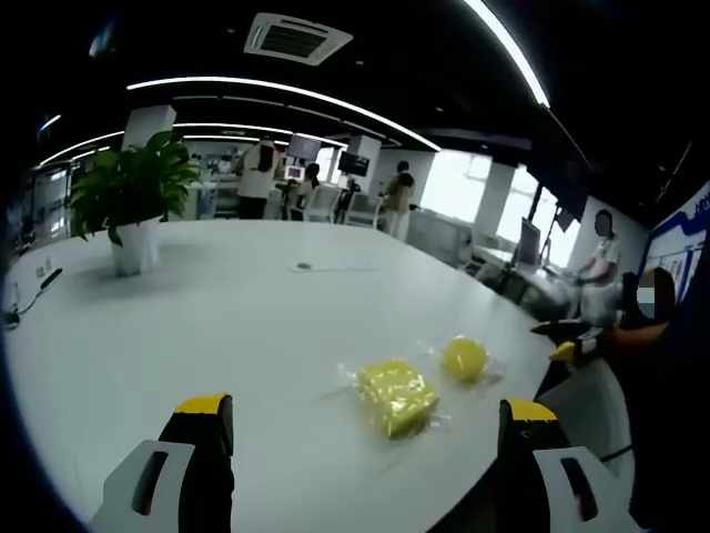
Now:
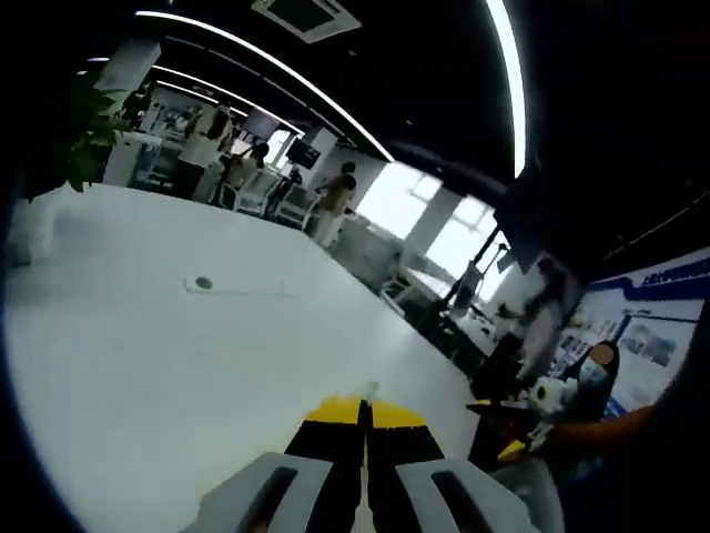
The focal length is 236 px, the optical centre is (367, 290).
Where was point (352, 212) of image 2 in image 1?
[417, 207]
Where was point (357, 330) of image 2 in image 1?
[435, 288]
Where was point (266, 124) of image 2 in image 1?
[310, 146]
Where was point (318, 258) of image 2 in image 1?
[392, 243]
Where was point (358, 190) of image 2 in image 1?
[417, 185]
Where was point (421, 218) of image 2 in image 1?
[482, 198]
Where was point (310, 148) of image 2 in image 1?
[358, 157]
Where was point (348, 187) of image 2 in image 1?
[407, 184]
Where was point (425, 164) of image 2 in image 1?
[470, 145]
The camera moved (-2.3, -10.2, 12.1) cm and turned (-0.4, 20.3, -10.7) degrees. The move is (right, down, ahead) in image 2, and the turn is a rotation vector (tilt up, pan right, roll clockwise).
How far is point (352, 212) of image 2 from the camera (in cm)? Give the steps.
Same point in image 1: (417, 207)
Lens distortion: small
With the camera's turn undone = (417, 207) rotated by (0.4, -20.3, 10.7) degrees = (347, 210)
Parallax in x = 347 - 352 = -5 px, too small to triangulate
Depth by eye ≈ 462.6 cm
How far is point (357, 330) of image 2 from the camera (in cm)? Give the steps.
Same point in image 1: (435, 288)
Lens distortion: small
With the camera's turn undone = (435, 288) rotated by (0.4, -20.3, 10.7) degrees = (349, 291)
Parallax in y = 291 - 330 = -39 px
Pixels from centre = 291 - 290 = 1 px
Depth = (focal length * move down - pixels from centre * move ahead) / parallax = (236 * (-10.2) - 1 * 12.1) / (-39) = (-2407.2 - 12.1) / (-39) = -2419.3 / (-39) = 62.0 cm
